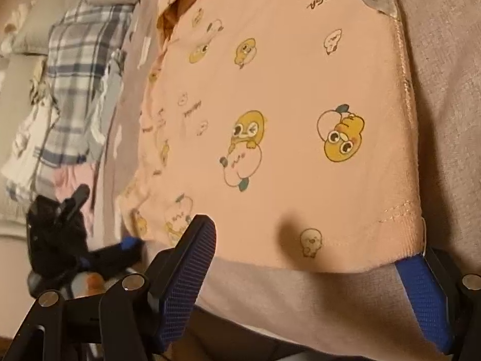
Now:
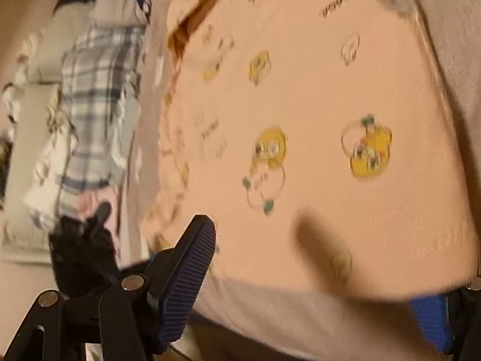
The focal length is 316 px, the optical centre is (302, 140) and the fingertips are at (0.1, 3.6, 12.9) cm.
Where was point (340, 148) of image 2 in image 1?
[315, 133]
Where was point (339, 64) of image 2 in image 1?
[320, 55]
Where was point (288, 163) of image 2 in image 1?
[265, 144]
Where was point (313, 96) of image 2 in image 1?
[294, 83]
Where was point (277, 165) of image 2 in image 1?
[254, 145]
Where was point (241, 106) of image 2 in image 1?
[224, 88]
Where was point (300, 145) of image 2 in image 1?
[277, 128]
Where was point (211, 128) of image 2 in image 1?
[193, 108]
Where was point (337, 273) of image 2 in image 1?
[305, 249]
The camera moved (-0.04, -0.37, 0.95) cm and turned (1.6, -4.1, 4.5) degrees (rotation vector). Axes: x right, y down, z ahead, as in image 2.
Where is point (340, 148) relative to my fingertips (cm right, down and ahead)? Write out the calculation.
In image 1: (315, 133)
Lens distortion: small
Corrected for the turn = (315, 133) rotated by (-1.6, 4.1, -4.5) degrees = (337, 140)
Parallax in y = 140 - 148 = -8 px, too small to triangulate
Depth by eye: about 13.5 cm
Right of the camera = (x - centre x) * depth / focal length = (340 - 302) * 13.5 / 316 = 1.6 cm
Down from the camera = (y - centre y) * depth / focal length = (148 - 140) * 13.5 / 316 = 0.3 cm
From the fingertips = (right, down, depth) - fingertips = (1.6, 0.3, 13.5) - (0.1, 3.6, 12.9) = (1.5, -3.3, 0.6) cm
Would closing now pinch that exact spot? no
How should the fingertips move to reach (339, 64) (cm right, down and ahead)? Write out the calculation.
In image 1: (320, 55)
Lens distortion: small
Corrected for the turn = (320, 55) rotated by (-1.6, 4.1, -4.5) degrees = (336, 62)
Parallax in x = 336 - 339 = -3 px, too small to triangulate
Depth by eye: about 14.3 cm
Right of the camera = (x - centre x) * depth / focal length = (339 - 302) * 14.3 / 316 = 1.7 cm
Down from the camera = (y - centre y) * depth / focal length = (64 - 140) * 14.3 / 316 = -3.4 cm
From the fingertips = (right, down, depth) - fingertips = (1.7, -3.4, 14.3) - (0.1, 3.6, 12.9) = (1.6, -7.0, 1.4) cm
Would closing now pinch that exact spot? no
